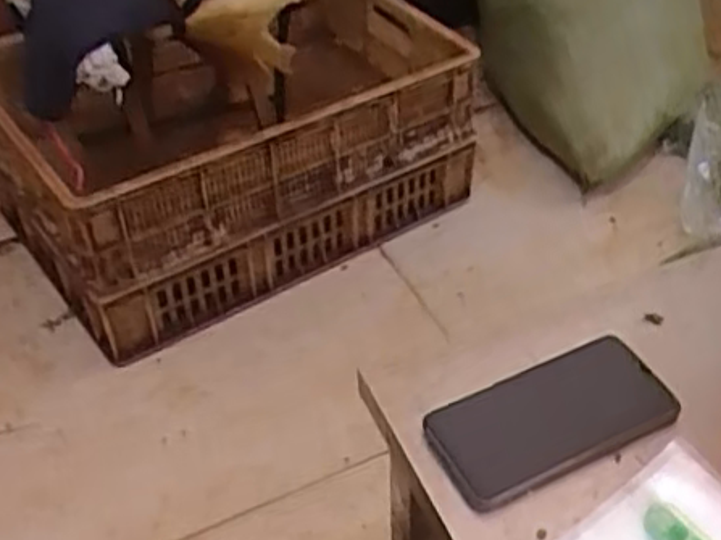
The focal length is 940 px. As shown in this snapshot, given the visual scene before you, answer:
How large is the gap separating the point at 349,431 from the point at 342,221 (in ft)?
1.156

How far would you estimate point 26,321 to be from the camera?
1.391 meters

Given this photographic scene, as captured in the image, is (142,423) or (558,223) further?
(558,223)

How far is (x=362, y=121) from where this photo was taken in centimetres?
130.1

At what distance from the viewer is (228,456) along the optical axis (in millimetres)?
1159

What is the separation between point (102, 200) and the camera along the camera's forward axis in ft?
3.671

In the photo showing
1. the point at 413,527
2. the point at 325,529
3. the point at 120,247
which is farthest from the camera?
the point at 120,247

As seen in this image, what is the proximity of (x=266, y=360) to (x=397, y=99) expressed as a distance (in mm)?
402

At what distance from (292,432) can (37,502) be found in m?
0.303

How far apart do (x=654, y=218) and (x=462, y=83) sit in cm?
41.9

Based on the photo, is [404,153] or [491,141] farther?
[491,141]

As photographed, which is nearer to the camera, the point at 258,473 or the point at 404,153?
the point at 258,473

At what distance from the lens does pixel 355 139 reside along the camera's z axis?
131.6 cm

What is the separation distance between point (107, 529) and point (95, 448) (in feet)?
0.387

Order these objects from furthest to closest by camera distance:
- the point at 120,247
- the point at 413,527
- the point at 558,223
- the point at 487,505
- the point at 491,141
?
the point at 491,141 > the point at 558,223 > the point at 120,247 > the point at 413,527 > the point at 487,505

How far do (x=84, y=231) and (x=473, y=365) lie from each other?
0.681 m

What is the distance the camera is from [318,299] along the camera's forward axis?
1372 millimetres

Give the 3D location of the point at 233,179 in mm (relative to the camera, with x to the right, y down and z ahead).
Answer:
(-161, -115, 1220)

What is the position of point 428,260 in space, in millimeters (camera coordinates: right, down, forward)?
(102, -15, 1400)

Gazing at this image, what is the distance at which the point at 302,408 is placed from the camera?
1216 mm

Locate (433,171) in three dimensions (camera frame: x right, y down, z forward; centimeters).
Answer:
(11.4, -15.4, 146.4)

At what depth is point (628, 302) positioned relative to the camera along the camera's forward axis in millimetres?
656

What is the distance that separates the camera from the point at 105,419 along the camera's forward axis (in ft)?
4.005
